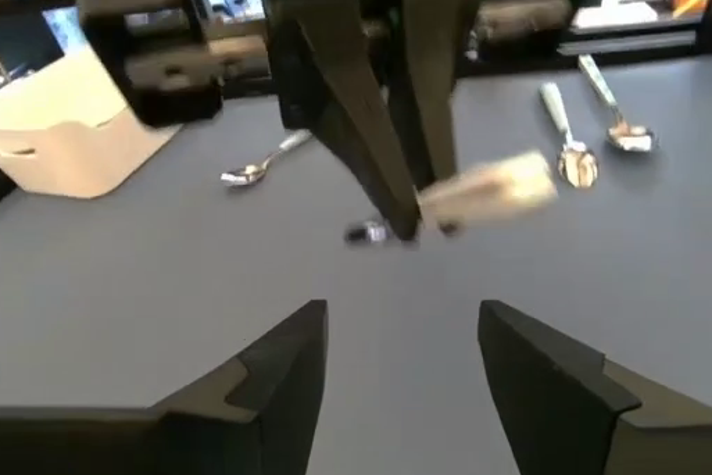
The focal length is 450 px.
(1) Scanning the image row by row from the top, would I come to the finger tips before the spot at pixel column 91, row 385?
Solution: yes
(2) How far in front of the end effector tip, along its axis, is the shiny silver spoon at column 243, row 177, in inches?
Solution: 11.8
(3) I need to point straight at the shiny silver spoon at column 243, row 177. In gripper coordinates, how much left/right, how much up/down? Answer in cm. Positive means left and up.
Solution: 11.6, -3.0
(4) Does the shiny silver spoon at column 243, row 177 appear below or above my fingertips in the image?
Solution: above
